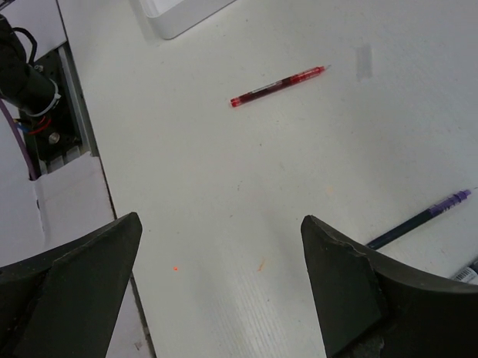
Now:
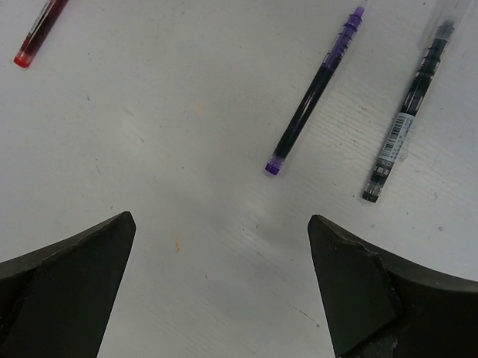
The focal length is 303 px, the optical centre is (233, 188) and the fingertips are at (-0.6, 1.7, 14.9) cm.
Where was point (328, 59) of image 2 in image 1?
[433, 208]
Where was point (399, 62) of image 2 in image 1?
out of view
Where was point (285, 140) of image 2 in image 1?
[378, 241]
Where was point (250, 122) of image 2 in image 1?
[359, 217]
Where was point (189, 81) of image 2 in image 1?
[333, 171]
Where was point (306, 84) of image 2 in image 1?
[410, 214]
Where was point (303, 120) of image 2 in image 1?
[397, 236]
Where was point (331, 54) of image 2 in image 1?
[437, 206]
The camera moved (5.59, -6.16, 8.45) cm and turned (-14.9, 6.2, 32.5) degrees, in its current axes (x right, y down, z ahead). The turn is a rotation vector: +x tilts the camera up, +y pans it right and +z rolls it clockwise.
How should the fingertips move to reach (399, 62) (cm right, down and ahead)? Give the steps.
Same point in image 1: out of view, so can't triangulate
Depth by eye ≈ 18.6 cm
Right of the camera ≈ 10.4 cm
Down from the camera ≈ -7.8 cm
Offset = (right, down, depth) − fingertips = (10.4, -7.8, 18.6) − (-0.6, 1.7, 14.9) = (11.0, -9.5, 3.7) cm
Is that point where the fingertips would close? no
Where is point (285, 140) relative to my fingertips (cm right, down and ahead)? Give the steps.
Same point in image 1: (378, 241)
Lens distortion: small
Corrected for the turn = (378, 241) rotated by (14.9, -6.2, -32.5) degrees = (328, 90)
Shift in y = 90 − 140 = -50 px
Pixels from centre = 90 − 188 = -98 px
Depth = (focal length × move down − pixels from centre × move ahead) ÷ shift = (303 × (-6.16) − (-98) × 8.45) ÷ (-50) = (-1866.48 − (-828.1)) ÷ (-50) = -1038.38 ÷ (-50) = 20.8 cm
Right of the camera = (x − centre x) × depth ÷ focal length = (285 − 233) × 20.8 ÷ 303 = 3.6 cm
Down from the camera = (y − centre y) × depth ÷ focal length = (140 − 188) × 20.8 ÷ 303 = -3.3 cm
Offset = (right, down, depth) − fingertips = (3.6, -3.3, 20.8) − (-0.6, 1.7, 14.9) = (4.2, -5.0, 5.9) cm
Is that point where the fingertips would close? no
